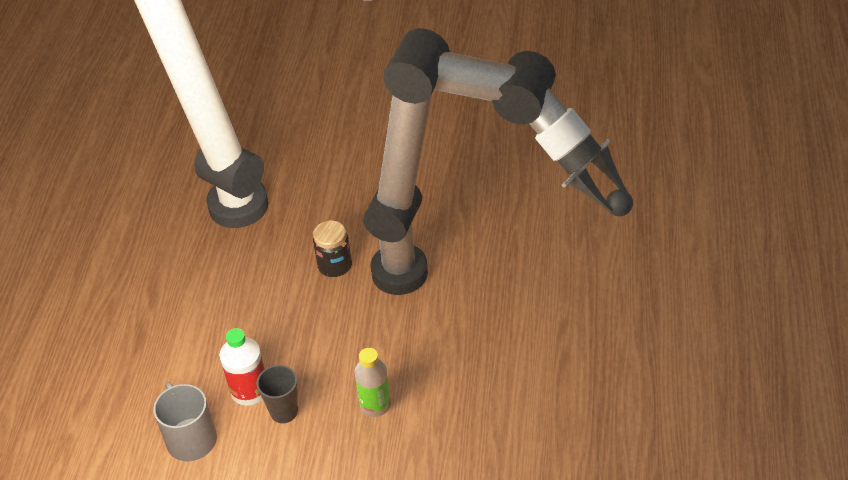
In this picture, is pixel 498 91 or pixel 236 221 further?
pixel 236 221

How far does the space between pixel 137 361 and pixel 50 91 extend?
0.81m

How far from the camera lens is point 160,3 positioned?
196.2cm

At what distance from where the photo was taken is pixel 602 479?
6.455ft

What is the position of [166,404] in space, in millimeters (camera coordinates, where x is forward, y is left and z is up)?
(2029, 421, -269)

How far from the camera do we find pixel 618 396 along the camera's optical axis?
207.3 cm

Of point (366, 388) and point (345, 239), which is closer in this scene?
point (366, 388)

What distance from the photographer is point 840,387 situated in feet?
6.76

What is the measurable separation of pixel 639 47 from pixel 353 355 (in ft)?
3.29

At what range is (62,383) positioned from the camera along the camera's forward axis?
2156 mm

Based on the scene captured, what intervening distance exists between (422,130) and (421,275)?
0.35 metres

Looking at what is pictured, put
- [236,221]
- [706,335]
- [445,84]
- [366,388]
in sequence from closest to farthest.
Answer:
[445,84], [366,388], [706,335], [236,221]

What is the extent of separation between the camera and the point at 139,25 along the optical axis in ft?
9.31

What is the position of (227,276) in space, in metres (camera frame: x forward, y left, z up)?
(2.303, 0.365, -0.068)

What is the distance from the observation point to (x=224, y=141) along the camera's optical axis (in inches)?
88.26

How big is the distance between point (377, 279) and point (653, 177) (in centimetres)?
59.2

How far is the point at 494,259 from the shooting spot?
2295 mm

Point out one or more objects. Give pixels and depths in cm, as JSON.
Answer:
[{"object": "jar", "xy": [332, 249], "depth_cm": 222.9}]
